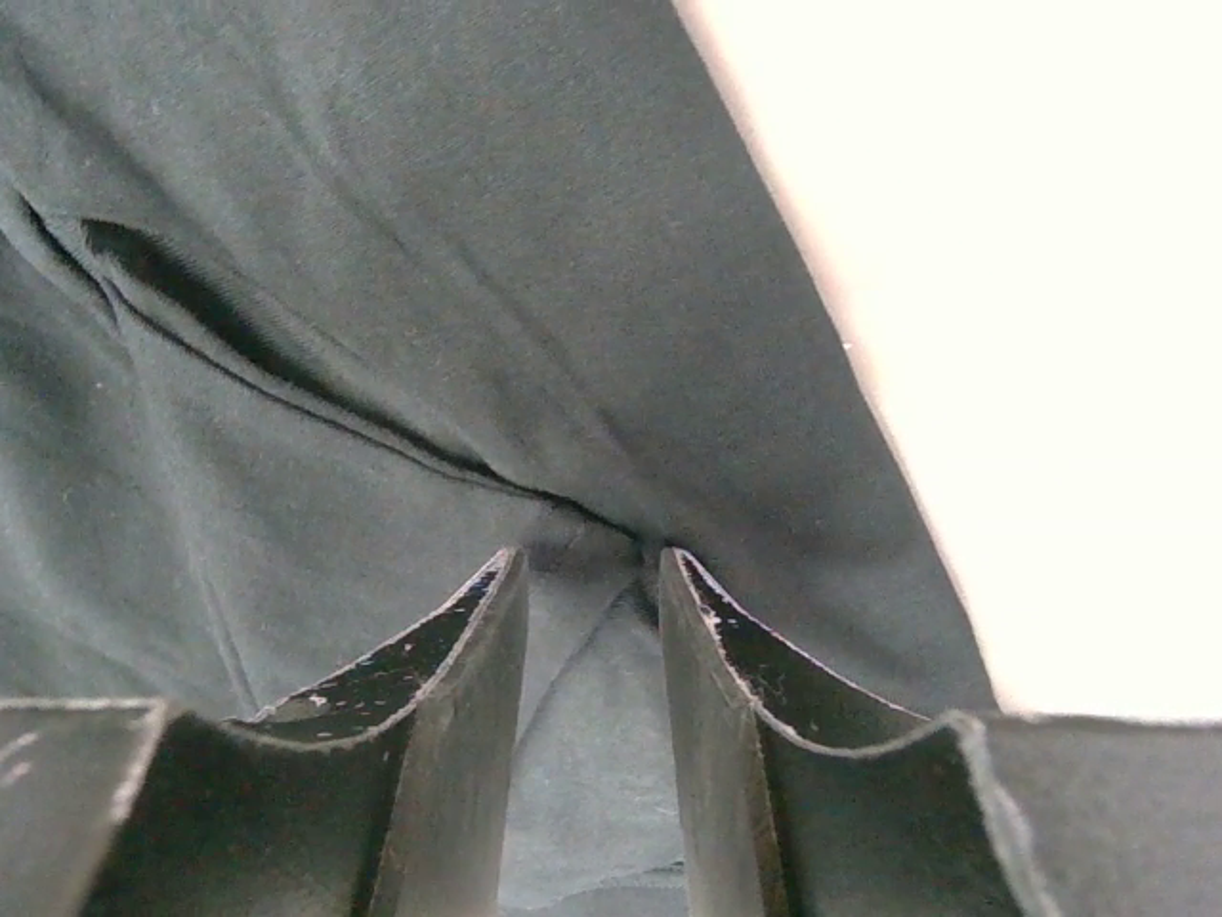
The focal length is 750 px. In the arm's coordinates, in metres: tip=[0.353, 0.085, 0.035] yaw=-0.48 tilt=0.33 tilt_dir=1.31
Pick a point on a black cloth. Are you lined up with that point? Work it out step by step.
Black cloth: pixel (388, 291)
Spot straight below the gripper: (596, 536)
Gap right in the picture ≈ -0.036 m
Gap up in the picture ≈ 0.052 m
Picture right, in the arm's axes = (cos(yaw), sin(yaw)) = (cos(-0.48), sin(-0.48)) = (0.887, -0.462)
Picture up, in the arm's axes = (-sin(yaw), cos(yaw)) = (0.462, 0.887)
Move = gap right · picture right + gap up · picture up = -0.036 · (0.887, -0.462) + 0.052 · (0.462, 0.887) = (-0.008, 0.063) m
New position = tip + move = (0.353, 0.085) + (-0.008, 0.063) = (0.345, 0.148) m
Distance to move = √((-0.008)² + 0.063²) = 0.064 m
Lined up (within 0.02 m)? 0.064 ≥ 0.02, so no
